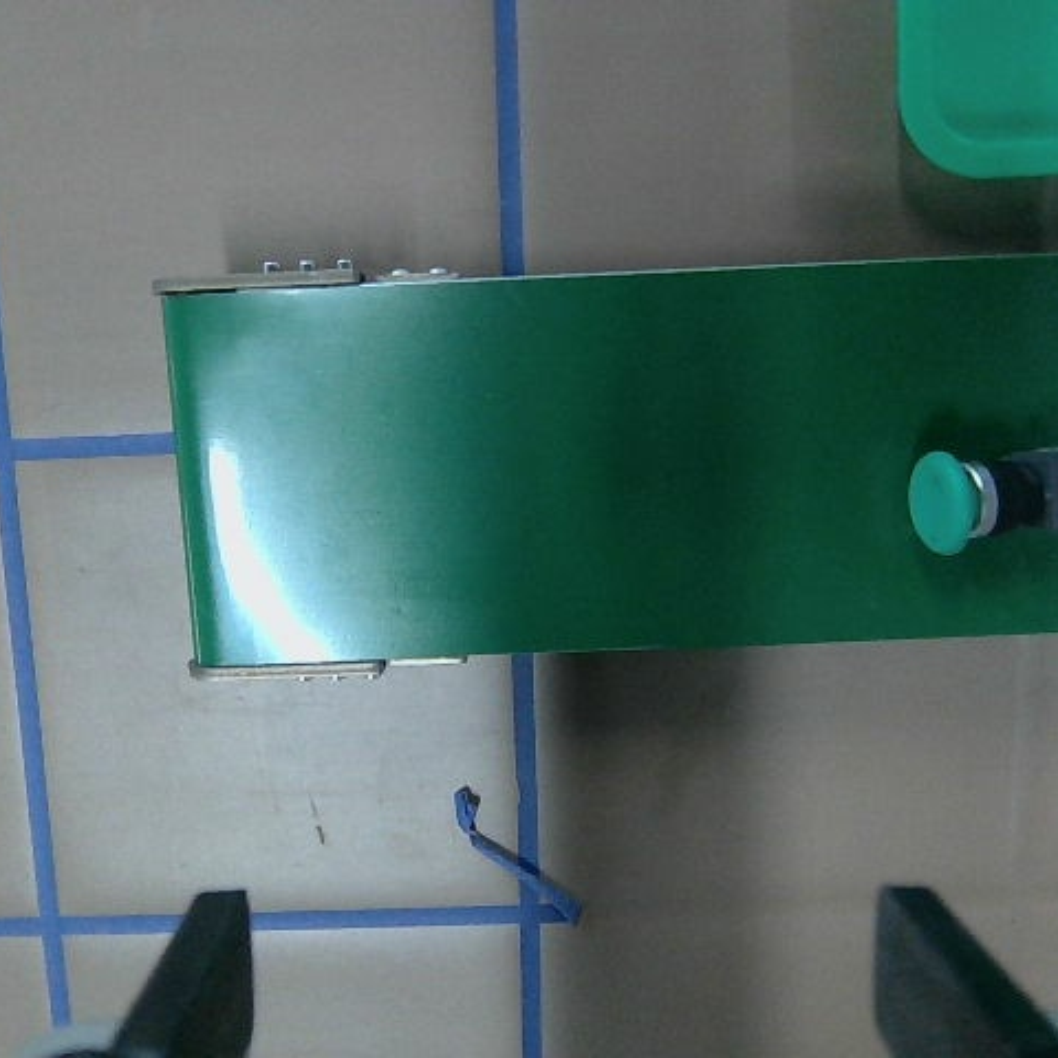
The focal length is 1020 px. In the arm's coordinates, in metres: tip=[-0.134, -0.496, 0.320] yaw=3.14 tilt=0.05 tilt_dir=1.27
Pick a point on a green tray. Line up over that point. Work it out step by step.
Green tray: at (1015, 87)
Going straight down, the gripper lands at: (528, 582)
Error right in the image ≈ 0.218 m
Error up in the image ≈ 0.207 m
Image right, in the arm's axes = (cos(yaw), sin(yaw)) = (cos(3.14), sin(3.14)) = (-1.000, 0.002)
Image up, in the arm's axes = (-sin(yaw), cos(yaw)) = (-0.002, -1.000)
Move = error right × image right + error up × image up = 0.218 × (-1.000, 0.002) + 0.207 × (-0.002, -1.000) = (-0.218, -0.207) m
Goal = tip + move = (-0.134, -0.496) + (-0.218, -0.207) = (-0.352, -0.703) m
Distance to move = √((-0.218)² + (-0.207)²) = 0.301 m
Lined up to begin with (within 0.02 m)? 0.301 ≥ 0.02, so no
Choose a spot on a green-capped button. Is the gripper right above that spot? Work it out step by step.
Green-capped button: at (946, 501)
Going straight down, the gripper lands at: (528, 582)
Error right in the image ≈ 0.154 m
Error up in the image ≈ 0.035 m
Image right, in the arm's axes = (cos(yaw), sin(yaw)) = (cos(3.14), sin(3.14)) = (-1.000, 0.002)
Image up, in the arm's axes = (-sin(yaw), cos(yaw)) = (-0.002, -1.000)
Move = error right × image right + error up × image up = 0.154 × (-1.000, 0.002) + 0.035 × (-0.002, -1.000) = (-0.154, -0.035) m
Goal = tip + move = (-0.134, -0.496) + (-0.154, -0.035) = (-0.288, -0.531) m
Distance to move = √((-0.154)² + (-0.035)²) = 0.158 m
Lined up (within 0.02 m)? 0.158 ≥ 0.02, so no
